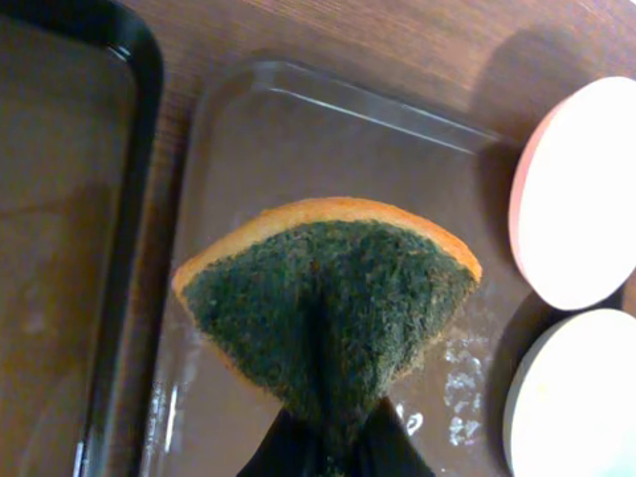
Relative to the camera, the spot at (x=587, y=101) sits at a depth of 32 cm.
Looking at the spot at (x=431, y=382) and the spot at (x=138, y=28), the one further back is the spot at (x=431, y=382).
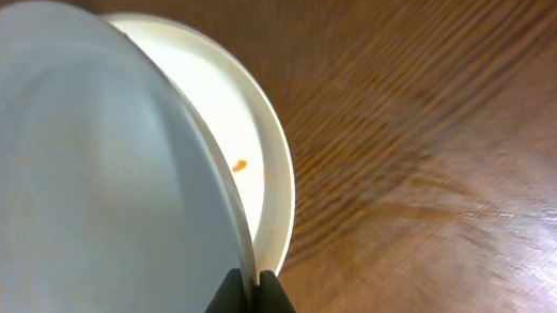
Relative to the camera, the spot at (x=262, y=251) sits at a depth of 19 cm.
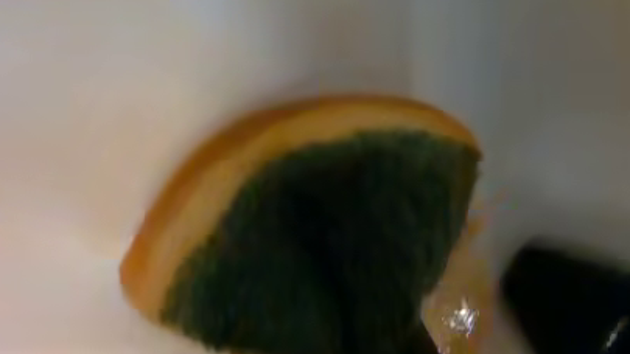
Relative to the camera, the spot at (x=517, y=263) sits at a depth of 11 cm.
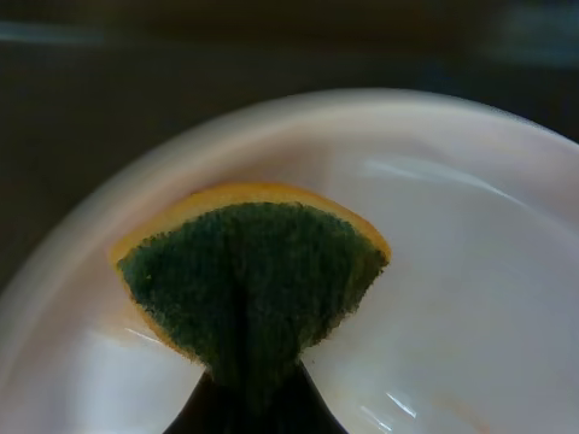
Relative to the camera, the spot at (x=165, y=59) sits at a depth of 11 cm.
